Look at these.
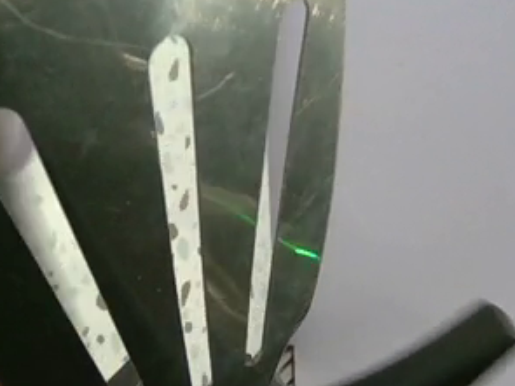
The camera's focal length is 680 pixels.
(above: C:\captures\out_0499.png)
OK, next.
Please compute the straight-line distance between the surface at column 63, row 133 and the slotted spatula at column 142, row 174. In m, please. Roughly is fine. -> 0.01 m
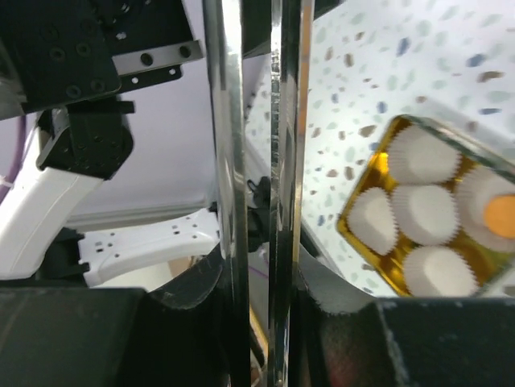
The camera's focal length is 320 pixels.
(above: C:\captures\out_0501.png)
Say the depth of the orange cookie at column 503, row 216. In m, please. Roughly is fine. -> 0.30 m
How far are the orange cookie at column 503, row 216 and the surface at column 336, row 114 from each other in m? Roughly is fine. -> 0.26 m
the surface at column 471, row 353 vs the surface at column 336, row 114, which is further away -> the surface at column 336, row 114
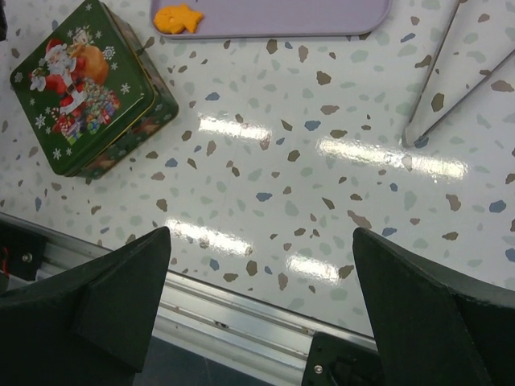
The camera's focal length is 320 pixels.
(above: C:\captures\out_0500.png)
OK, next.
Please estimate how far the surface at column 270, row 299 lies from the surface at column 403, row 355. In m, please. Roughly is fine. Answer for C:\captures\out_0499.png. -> 0.15 m
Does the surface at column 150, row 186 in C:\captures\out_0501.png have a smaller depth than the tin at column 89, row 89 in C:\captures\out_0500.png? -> no
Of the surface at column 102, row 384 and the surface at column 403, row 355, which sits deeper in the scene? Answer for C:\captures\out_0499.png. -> the surface at column 403, row 355
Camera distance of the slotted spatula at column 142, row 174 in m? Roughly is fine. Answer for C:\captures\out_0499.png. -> 0.08 m
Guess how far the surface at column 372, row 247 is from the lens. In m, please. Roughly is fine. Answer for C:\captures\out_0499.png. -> 0.80 m
